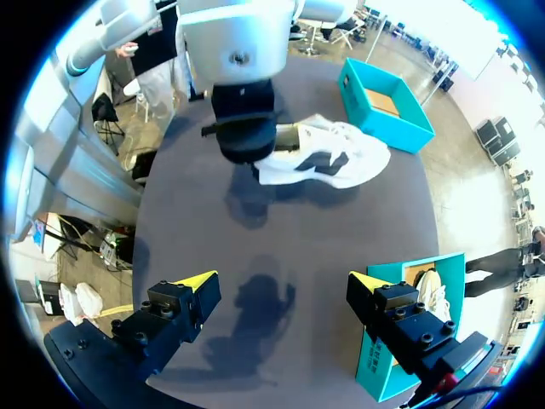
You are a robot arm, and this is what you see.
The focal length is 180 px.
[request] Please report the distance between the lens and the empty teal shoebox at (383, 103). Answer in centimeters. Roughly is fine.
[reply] About 63 cm.
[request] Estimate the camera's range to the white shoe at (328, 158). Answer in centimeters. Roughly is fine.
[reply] 30 cm, roughly.
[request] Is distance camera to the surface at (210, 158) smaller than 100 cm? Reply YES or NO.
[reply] YES.
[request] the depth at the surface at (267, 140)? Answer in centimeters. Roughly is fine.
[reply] Estimated at 18 cm.
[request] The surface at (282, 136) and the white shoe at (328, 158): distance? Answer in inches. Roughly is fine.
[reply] About 3 in.
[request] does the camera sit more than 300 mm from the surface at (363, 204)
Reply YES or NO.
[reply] YES.
